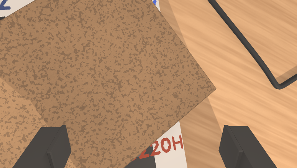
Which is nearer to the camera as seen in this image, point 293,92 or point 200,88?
point 200,88

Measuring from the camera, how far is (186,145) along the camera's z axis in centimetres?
21.1

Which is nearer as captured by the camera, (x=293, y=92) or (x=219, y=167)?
(x=219, y=167)

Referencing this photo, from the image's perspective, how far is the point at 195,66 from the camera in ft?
0.495

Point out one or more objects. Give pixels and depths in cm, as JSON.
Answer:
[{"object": "box", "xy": [87, 78], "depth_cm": 13.5}]

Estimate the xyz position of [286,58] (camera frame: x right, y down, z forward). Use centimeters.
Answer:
(16.4, -3.0, 24.1)

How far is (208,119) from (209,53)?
0.237ft

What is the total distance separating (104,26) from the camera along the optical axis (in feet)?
0.459

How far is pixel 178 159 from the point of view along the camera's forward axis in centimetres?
20.7

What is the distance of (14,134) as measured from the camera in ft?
0.410

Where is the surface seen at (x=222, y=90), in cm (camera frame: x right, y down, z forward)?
(8.2, 0.7, 22.3)

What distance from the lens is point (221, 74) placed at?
0.224 meters

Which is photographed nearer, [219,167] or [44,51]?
[44,51]

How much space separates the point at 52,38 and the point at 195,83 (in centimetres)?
10.3

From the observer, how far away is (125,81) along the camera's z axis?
140 mm

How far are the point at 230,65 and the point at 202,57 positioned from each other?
3.4 cm

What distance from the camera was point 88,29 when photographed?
13.8 cm
